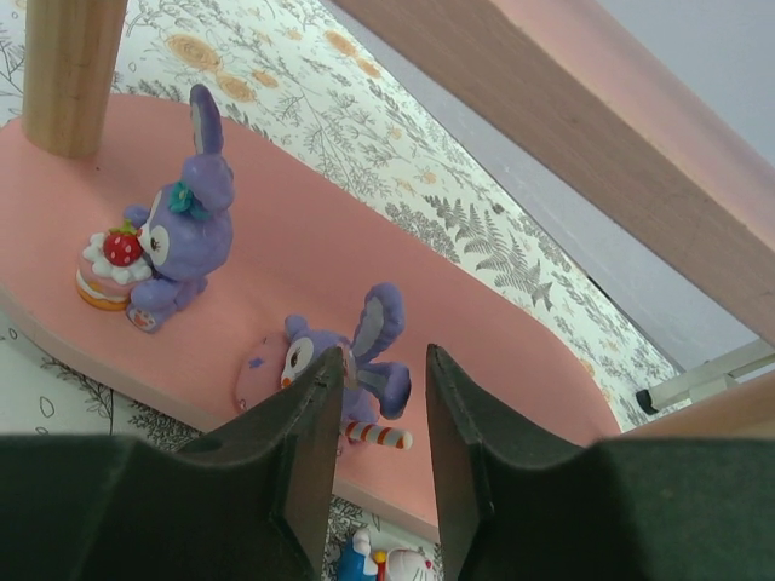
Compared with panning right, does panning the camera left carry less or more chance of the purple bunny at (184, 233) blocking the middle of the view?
more
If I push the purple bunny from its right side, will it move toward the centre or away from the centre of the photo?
away from the centre
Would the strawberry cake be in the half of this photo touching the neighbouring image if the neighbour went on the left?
yes
